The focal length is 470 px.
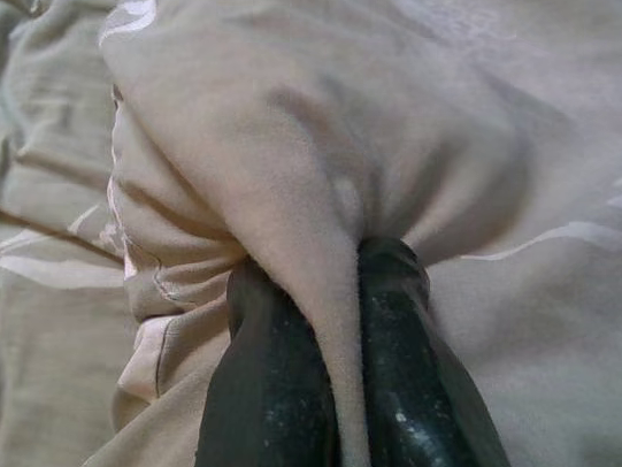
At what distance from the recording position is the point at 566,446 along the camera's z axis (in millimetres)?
80

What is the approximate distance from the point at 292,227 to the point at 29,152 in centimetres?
30.1

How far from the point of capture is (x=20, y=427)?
25.2cm

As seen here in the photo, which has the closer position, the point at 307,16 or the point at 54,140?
the point at 307,16

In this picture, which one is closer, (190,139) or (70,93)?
(190,139)

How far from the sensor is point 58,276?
27.8 centimetres

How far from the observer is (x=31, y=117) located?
31.2 cm

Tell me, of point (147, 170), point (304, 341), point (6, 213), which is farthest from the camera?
point (6, 213)

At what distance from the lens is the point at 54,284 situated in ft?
0.91

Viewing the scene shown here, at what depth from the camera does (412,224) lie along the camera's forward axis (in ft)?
0.34

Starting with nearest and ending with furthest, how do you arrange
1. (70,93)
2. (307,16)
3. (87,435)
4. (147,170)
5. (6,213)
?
(147,170), (307,16), (87,435), (6,213), (70,93)

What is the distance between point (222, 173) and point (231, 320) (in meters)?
0.03

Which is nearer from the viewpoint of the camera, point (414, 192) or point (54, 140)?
point (414, 192)

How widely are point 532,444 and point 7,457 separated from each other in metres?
0.28

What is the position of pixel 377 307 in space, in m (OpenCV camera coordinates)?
(0.009, 0.010, 0.065)

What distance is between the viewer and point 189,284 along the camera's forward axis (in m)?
0.11

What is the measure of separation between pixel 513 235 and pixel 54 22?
1.221ft

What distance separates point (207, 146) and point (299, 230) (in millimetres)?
27

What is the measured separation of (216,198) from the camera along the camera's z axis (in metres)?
0.08

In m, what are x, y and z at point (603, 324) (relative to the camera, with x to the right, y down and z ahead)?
(0.060, 0.019, 0.097)

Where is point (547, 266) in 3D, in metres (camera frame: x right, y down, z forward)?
(0.053, 0.007, 0.104)

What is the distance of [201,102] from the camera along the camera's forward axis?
9.5cm
